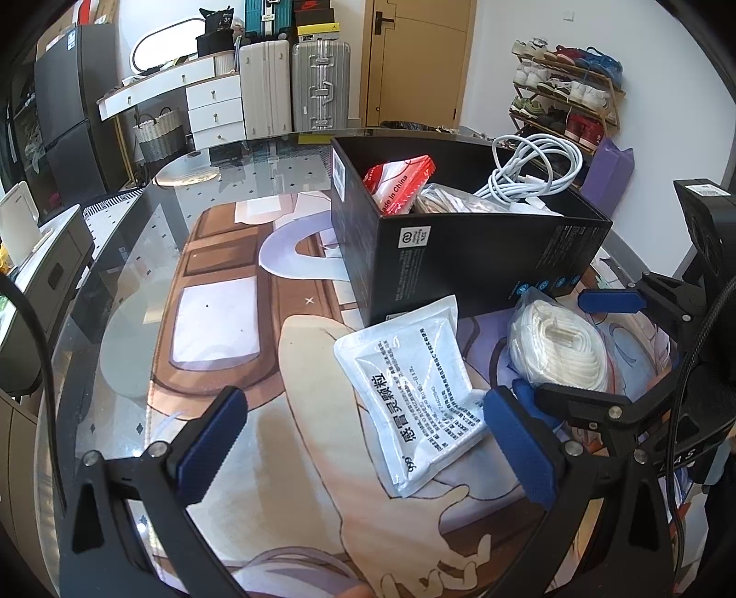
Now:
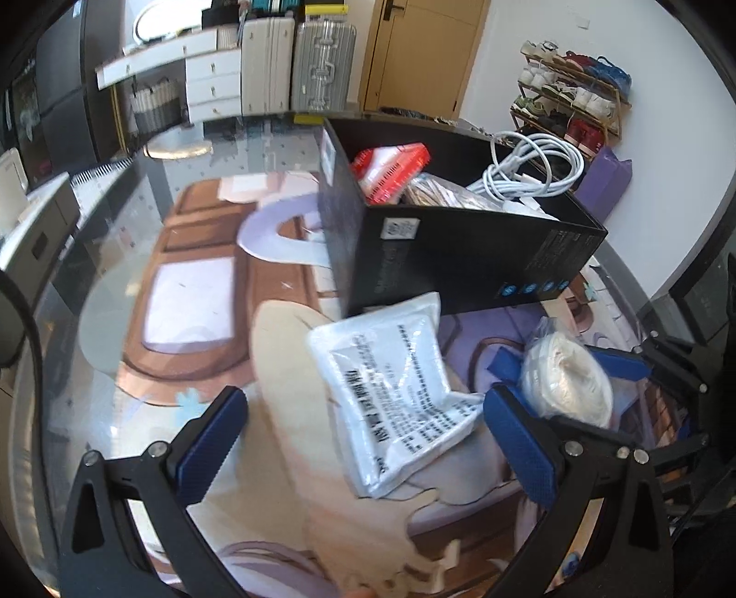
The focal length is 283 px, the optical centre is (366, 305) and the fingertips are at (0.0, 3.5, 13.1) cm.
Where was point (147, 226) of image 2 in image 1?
[160, 254]
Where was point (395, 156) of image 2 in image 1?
[402, 169]
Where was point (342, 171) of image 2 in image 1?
[353, 187]
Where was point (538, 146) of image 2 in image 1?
[537, 146]
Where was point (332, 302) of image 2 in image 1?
[354, 313]
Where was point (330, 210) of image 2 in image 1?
[345, 227]
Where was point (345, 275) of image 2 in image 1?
[365, 287]
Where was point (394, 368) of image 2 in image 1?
[417, 370]
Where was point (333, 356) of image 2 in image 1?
[358, 363]
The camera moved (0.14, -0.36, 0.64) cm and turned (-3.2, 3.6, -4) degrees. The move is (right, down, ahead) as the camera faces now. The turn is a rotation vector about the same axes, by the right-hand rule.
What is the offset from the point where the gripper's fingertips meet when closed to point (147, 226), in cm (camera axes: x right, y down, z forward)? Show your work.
Same point in image 1: (160, 254)
Lens distortion: too large to triangulate
Estimated depth ≈ 17.5 cm
Right of the camera ≈ -18.1 cm
Down from the camera ≈ -6.6 cm
Offset = (right, down, depth) − fingertips = (-18.1, -6.6, 17.5) − (0.0, 3.5, 13.1) = (-18.1, -10.1, 4.4) cm
Between the fingers? no
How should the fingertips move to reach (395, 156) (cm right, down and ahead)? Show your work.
Same point in image 1: (402, 169)
Lens distortion: too large to triangulate
Estimated depth ≈ 13.6 cm
Right of the camera ≈ 1.6 cm
Down from the camera ≈ -8.0 cm
Offset = (right, down, depth) − fingertips = (1.6, -8.0, 13.6) − (0.0, 3.5, 13.1) = (1.6, -11.5, 0.5) cm
Between the fingers? no
